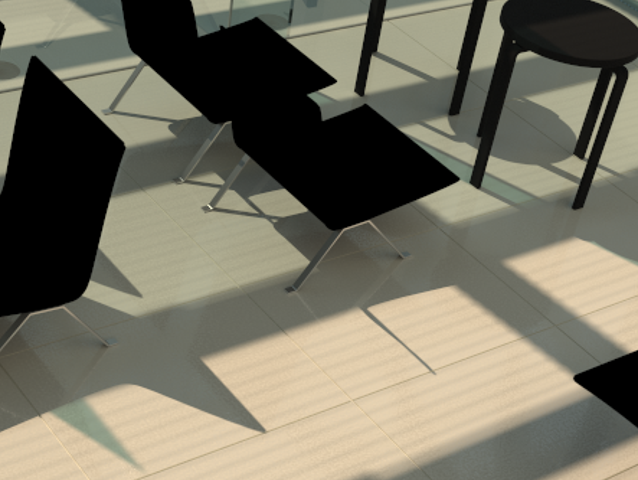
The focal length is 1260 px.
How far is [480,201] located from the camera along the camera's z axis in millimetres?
6387

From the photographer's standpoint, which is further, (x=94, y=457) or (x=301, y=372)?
(x=301, y=372)

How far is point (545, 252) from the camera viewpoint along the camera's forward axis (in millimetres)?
6087

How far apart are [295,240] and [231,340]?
2.72 ft

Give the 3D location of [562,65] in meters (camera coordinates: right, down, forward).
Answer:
(1.42, -0.98, 7.78)

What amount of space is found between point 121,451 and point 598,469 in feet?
6.06

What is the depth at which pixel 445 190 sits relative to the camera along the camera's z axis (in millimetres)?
6415

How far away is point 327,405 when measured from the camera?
493 cm

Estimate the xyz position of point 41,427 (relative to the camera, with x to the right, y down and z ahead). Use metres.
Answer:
(-1.03, 0.68, 4.58)

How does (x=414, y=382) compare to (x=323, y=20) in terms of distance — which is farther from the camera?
(x=323, y=20)

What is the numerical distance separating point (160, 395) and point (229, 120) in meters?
1.70

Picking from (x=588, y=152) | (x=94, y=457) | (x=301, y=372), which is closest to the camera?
(x=94, y=457)

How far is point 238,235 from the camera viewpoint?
5.82m

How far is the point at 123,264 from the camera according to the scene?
5501 millimetres

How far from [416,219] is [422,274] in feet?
1.47

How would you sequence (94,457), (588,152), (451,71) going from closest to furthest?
(94,457)
(588,152)
(451,71)

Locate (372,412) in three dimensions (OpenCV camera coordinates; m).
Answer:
(0.21, 0.67, 4.93)

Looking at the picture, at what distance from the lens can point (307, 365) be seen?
512 centimetres

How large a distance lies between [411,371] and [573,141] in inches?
91.7

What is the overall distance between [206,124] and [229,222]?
34.1 inches

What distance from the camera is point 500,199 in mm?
6427

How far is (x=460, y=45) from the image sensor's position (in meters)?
7.79
